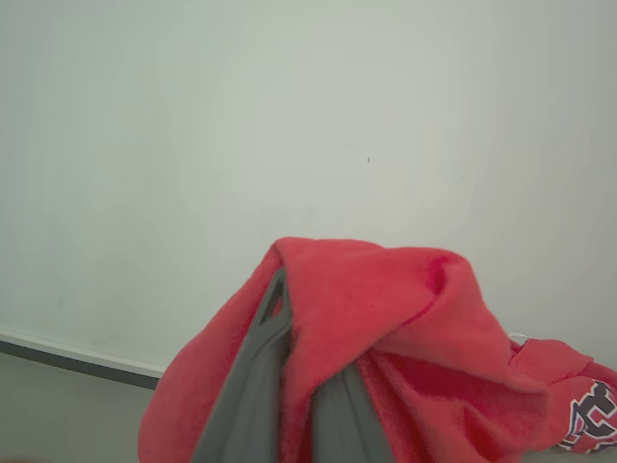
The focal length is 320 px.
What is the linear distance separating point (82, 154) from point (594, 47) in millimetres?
887

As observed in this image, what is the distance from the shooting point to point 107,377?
71.5 centimetres

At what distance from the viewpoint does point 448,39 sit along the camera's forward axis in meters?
0.495

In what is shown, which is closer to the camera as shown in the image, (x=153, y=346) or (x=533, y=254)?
(x=533, y=254)

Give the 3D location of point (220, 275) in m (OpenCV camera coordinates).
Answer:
(-0.181, 0.090, 0.627)

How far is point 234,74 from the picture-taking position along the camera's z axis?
0.537 metres

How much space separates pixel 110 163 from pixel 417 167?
1.860 feet

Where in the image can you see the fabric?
(392, 302)

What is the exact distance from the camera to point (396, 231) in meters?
0.573

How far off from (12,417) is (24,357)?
0.188m

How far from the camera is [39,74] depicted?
0.563 metres

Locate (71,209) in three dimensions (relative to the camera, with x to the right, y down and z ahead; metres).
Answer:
(-0.488, -0.046, 0.621)

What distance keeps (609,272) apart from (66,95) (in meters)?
1.050

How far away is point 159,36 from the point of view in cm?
53.3

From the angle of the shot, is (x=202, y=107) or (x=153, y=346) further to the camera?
(x=153, y=346)

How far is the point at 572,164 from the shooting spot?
1.698 ft

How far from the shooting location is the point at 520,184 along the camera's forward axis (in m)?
0.534
